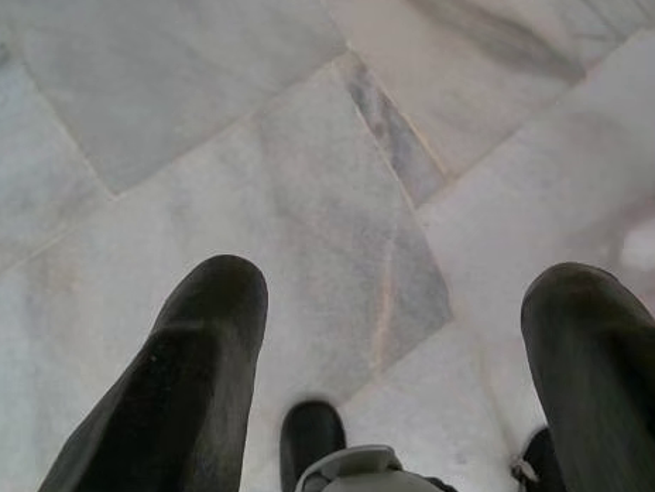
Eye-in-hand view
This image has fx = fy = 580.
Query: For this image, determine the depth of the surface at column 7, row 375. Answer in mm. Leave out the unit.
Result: 611
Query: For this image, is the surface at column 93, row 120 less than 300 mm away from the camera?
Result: No.
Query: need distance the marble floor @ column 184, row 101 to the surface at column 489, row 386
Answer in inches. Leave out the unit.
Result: 18.2
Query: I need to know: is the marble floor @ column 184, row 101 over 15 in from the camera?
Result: Yes.
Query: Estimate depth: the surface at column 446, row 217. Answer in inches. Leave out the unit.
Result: 25.8
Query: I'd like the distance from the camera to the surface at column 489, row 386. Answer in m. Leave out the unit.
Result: 0.631
